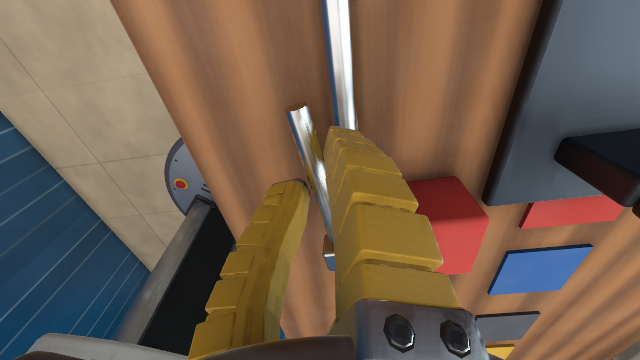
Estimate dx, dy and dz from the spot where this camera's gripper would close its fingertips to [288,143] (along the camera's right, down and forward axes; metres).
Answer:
(-0.027, -0.027, 0.029)

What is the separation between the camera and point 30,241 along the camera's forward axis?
1.025 m

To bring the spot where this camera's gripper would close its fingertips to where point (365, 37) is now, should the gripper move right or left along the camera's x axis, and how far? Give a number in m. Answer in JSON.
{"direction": "right", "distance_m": 0.019}

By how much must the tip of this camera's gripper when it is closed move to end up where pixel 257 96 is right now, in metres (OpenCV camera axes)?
(-0.044, -0.053, 0.010)

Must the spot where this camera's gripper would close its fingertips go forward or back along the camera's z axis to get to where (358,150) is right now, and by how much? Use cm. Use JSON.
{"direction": "back", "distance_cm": 5.8}

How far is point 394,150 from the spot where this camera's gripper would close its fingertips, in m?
0.062

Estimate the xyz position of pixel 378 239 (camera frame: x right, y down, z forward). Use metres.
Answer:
(0.011, 0.011, 0.047)

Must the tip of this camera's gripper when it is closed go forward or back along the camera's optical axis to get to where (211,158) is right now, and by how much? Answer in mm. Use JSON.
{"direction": "forward", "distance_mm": 36}

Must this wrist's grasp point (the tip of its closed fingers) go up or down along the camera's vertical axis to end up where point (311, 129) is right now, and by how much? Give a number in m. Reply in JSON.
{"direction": "up", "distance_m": 0.026}

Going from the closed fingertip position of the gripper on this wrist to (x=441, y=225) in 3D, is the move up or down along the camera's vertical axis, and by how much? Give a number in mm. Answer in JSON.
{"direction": "down", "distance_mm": 26}

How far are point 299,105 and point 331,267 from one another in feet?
0.361

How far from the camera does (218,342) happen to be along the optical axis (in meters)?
0.078

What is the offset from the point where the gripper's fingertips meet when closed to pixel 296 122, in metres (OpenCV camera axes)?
(-0.016, -0.029, -0.026)

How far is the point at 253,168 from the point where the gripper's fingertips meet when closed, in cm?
7.0

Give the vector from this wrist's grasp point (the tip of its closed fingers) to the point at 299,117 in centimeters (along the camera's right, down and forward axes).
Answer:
(-1.5, -3.1, -2.7)

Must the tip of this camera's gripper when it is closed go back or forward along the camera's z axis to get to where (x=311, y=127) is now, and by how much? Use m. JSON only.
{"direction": "back", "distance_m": 0.022}

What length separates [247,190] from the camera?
0.195m

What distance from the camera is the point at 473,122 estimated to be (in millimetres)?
161

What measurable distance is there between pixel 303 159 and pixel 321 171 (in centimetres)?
1.2
